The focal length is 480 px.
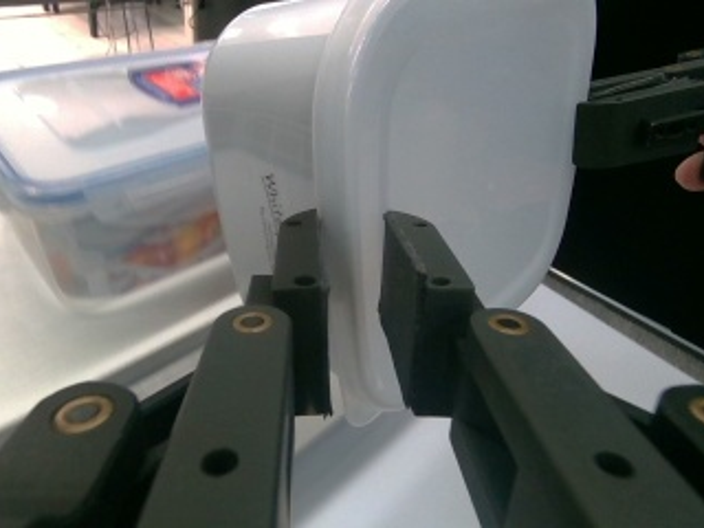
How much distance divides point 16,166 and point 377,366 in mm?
145

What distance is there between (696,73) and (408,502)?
0.322 m

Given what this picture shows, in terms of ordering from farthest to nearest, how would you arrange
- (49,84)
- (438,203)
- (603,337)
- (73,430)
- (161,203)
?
(603,337)
(49,84)
(161,203)
(438,203)
(73,430)

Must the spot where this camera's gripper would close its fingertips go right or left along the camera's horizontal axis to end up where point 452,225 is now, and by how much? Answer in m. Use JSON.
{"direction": "right", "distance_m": 0.032}

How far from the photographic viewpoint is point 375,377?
14.3cm

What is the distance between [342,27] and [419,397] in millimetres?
81

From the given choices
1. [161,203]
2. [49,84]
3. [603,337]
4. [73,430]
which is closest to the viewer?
[73,430]

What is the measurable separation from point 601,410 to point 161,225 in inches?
6.93

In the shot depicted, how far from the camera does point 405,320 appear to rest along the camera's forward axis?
0.090m

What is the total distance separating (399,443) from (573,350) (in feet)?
0.754

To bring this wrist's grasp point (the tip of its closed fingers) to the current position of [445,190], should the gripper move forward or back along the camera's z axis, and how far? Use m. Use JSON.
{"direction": "forward", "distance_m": 0.049}

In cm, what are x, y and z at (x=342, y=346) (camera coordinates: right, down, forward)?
(-0.3, 2.3, 13.3)

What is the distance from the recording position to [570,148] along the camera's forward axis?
192mm

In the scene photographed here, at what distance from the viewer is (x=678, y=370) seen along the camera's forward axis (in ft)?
1.716

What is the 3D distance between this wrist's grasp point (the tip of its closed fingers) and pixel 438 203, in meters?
0.061

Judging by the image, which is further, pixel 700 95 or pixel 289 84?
pixel 700 95

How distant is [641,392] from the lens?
48.5 cm

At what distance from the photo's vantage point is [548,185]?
0.194 metres

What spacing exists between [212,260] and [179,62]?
11.4cm

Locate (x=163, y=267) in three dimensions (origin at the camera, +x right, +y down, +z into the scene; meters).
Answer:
(-0.085, 0.001, 0.209)

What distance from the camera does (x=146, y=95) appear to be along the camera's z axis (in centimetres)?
21.7

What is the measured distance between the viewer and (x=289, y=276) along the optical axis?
0.278 ft

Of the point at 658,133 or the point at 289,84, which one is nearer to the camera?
the point at 289,84

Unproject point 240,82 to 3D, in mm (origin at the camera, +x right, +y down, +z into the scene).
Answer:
(-36, -59, 152)

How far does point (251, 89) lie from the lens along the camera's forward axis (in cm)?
14.7

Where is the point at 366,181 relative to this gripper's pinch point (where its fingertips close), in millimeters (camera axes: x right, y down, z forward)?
(0, -26, 0)
